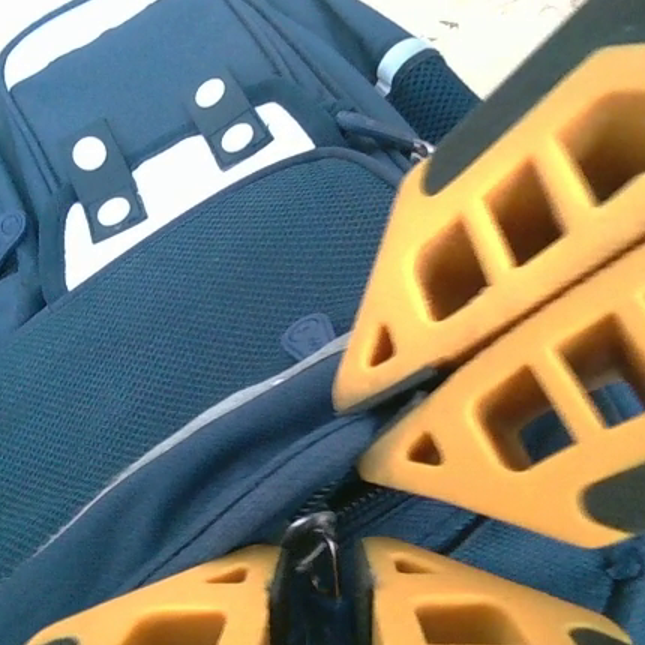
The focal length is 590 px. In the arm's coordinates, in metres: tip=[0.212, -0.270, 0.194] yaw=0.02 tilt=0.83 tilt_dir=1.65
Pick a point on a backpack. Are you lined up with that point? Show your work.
Backpack: at (126, 146)
Spot straight below the gripper: (325, 575)
Gap right in the picture ≈ -0.093 m
Gap up in the picture ≈ 0.176 m
Picture right, in the arm's axes = (cos(yaw), sin(yaw)) = (cos(0.02), sin(0.02)) = (1.000, 0.020)
Picture up, in the arm's axes = (-sin(yaw), cos(yaw)) = (-0.020, 1.000)
Move = gap right · picture right + gap up · picture up = -0.093 · (1.000, 0.020) + 0.176 · (-0.020, 1.000) = (-0.097, 0.174) m
Target = tip + move = (0.212, -0.270) + (-0.097, 0.174) = (0.115, -0.096) m
Distance to move = √((-0.097)² + 0.174²) = 0.199 m
Lined up (within 0.02 m)? 0.199 ≥ 0.02, so no
